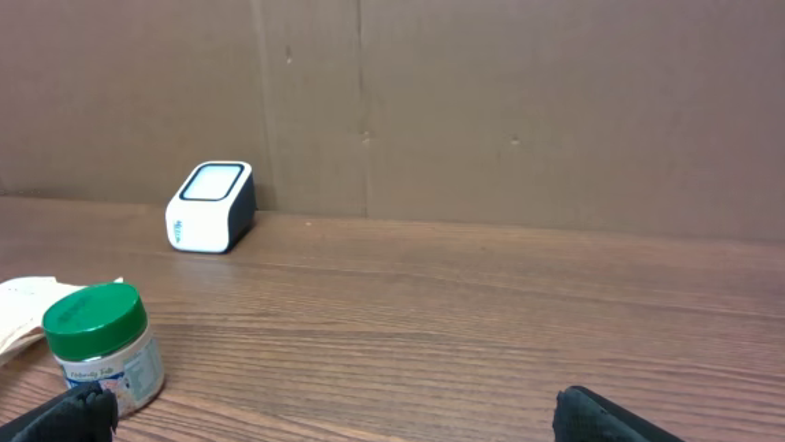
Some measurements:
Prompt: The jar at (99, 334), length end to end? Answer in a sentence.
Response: The longest measurement of the jar at (99, 334) is around 0.100 meters.

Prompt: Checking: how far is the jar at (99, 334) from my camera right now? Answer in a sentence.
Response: The camera sees the jar at (99, 334) at a depth of 0.299 meters.

